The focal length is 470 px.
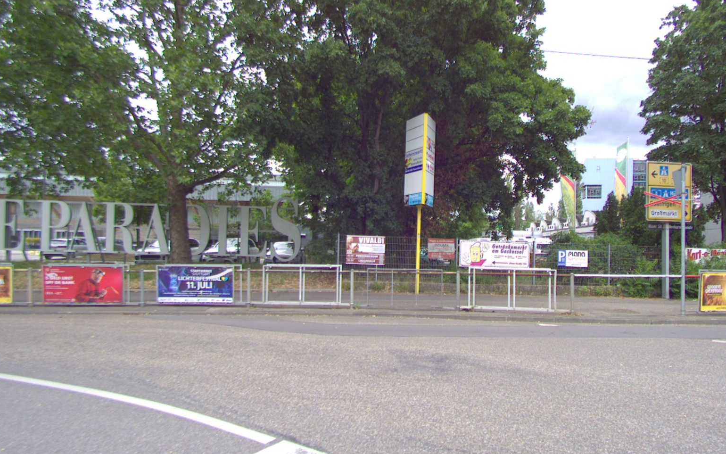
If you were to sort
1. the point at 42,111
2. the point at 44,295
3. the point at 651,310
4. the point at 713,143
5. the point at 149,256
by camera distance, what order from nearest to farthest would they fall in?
the point at 651,310 < the point at 44,295 < the point at 42,111 < the point at 713,143 < the point at 149,256

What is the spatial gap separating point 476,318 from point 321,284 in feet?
18.9

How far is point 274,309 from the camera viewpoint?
37.1ft

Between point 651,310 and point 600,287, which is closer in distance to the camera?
point 651,310

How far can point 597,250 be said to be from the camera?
14975 mm

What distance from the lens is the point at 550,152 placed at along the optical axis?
13.9m

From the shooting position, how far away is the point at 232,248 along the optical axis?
2298cm

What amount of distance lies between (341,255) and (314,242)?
1.45 metres

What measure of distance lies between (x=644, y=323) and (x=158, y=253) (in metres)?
17.5

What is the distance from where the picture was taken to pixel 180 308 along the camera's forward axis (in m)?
11.4

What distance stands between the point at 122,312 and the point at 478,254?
981 cm

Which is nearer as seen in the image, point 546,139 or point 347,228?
point 546,139

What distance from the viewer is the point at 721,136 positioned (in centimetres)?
1547

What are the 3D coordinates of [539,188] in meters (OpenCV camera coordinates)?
(6.60, -1.39, 17.19)

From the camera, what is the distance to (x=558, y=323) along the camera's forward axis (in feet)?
30.7

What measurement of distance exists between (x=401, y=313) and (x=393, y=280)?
4.62 m

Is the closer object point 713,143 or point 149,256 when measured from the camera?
point 713,143

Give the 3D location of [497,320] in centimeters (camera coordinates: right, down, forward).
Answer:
(287, 193, 983)

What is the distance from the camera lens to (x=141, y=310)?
11.3m

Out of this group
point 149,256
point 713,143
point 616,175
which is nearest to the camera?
point 713,143

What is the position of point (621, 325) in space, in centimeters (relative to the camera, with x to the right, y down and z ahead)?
(520, 190, 911)

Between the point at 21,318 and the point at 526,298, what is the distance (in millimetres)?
12105

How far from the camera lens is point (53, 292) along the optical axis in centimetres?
1162
